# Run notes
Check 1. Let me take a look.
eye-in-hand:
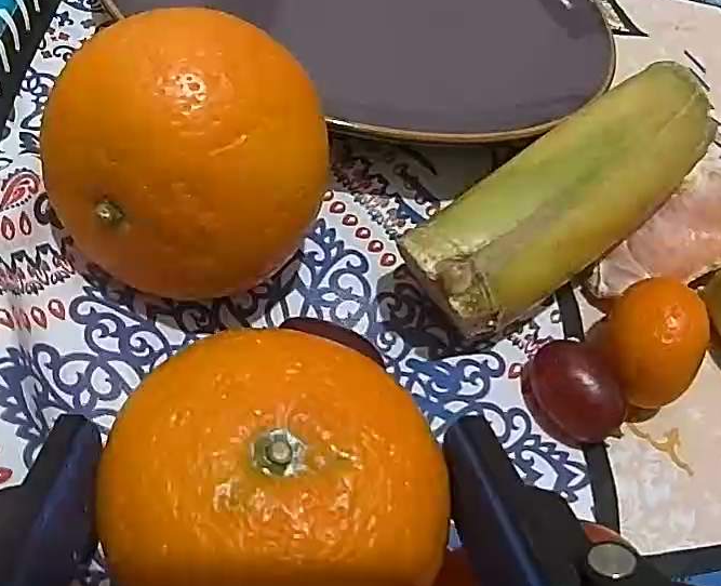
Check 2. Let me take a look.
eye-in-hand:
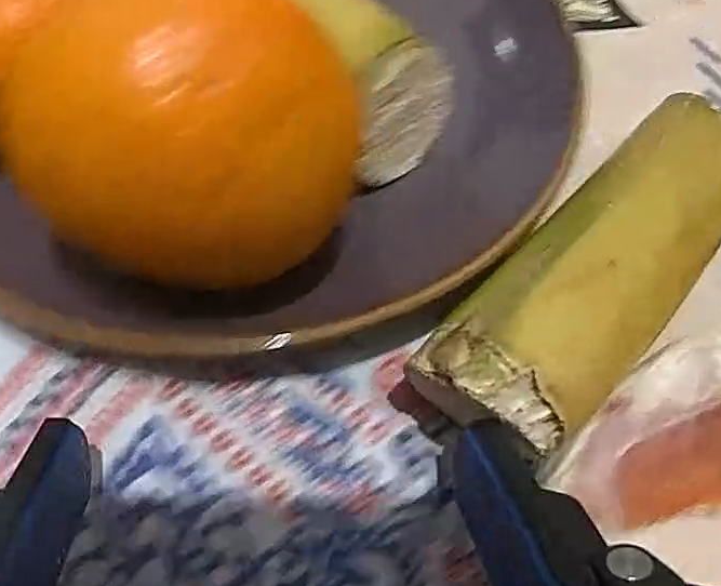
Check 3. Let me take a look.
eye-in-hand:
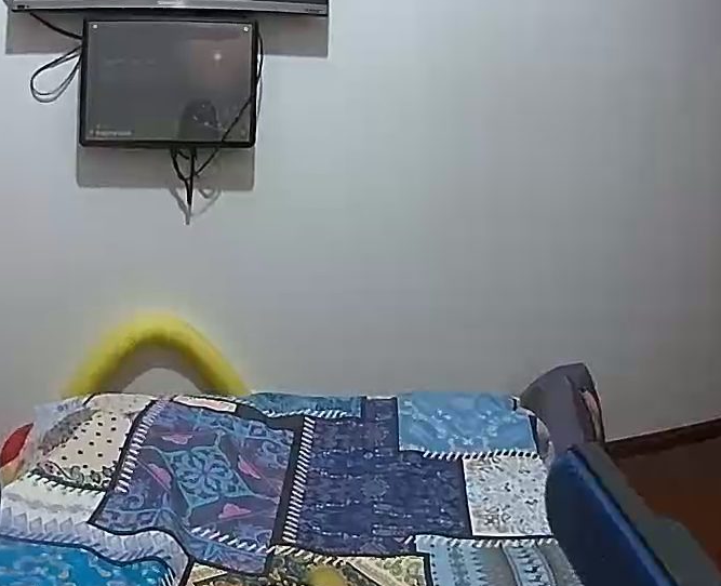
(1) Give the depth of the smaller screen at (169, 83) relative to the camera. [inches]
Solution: 53.1 in
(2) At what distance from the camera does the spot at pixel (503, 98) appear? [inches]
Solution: 65.5 in
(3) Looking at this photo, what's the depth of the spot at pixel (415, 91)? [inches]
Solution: 62.6 in
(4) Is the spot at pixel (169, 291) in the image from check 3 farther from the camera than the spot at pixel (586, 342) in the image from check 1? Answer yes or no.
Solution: Yes
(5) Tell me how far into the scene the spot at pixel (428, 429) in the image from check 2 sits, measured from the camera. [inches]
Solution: 5.4 in
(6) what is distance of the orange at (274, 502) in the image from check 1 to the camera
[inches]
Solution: 3.6 in
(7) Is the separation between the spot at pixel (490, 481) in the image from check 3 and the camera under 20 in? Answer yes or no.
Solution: No
